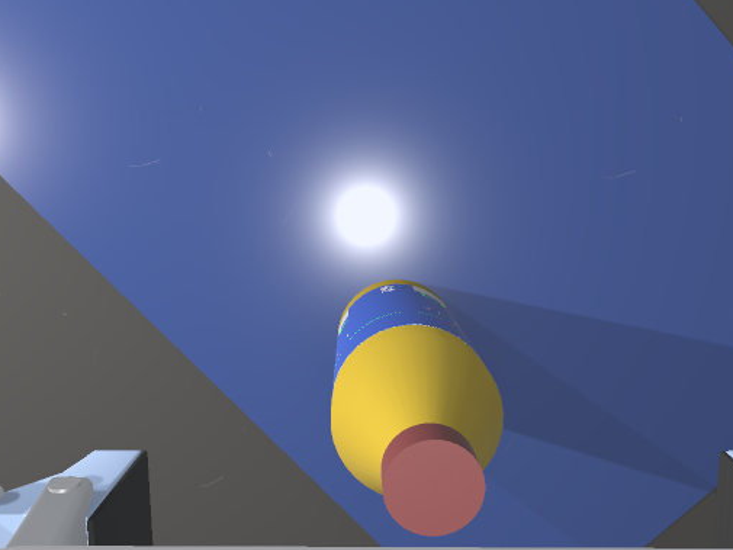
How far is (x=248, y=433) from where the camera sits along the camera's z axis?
0.387 metres

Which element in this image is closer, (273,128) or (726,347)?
(273,128)

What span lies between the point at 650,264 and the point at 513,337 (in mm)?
83

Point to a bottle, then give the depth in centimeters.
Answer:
(414, 407), 22.3 centimeters

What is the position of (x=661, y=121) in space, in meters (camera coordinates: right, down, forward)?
(0.154, -0.080, 0.363)

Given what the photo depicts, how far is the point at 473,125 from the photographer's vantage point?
14.22 inches

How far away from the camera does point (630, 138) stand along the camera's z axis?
0.364 meters

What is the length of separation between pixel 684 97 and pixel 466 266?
0.142 metres

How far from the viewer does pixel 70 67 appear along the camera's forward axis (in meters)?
0.353

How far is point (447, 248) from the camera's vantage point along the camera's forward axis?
0.371 m

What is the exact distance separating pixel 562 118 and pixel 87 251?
0.261 metres

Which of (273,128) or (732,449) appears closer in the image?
(273,128)

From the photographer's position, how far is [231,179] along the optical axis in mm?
363

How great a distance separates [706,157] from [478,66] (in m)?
0.130

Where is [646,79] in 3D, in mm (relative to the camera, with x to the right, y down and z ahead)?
(145, -101, 359)

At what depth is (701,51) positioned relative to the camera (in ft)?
1.173

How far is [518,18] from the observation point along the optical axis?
1.159 feet
